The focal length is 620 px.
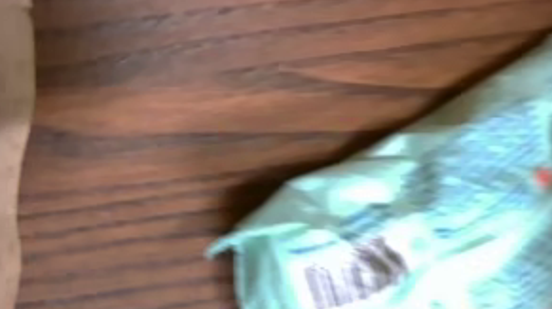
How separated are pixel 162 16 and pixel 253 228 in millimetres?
50

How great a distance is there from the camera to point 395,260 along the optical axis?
0.144 meters

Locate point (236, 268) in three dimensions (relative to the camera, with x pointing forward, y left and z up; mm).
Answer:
(150, 9, -28)

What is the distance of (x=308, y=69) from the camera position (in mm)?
151

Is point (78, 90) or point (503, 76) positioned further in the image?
point (503, 76)

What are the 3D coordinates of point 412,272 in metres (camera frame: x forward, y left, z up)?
(0.146, -0.033, -0.029)

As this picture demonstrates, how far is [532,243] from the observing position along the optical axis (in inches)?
6.15

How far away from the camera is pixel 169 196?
146 mm

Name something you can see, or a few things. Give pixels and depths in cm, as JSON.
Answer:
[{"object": "barcode", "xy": [355, 272], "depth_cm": 14.1}, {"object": "packet", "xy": [425, 236], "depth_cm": 14.6}]

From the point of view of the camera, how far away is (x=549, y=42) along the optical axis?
166 mm

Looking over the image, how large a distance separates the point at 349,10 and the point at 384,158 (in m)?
0.036

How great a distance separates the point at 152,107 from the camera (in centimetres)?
14.1

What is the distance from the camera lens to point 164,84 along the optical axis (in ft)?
0.461

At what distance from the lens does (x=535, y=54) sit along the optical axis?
6.43 inches

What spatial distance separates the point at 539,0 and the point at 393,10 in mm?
46

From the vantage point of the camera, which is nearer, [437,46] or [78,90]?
[78,90]

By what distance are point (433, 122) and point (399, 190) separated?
0.074ft
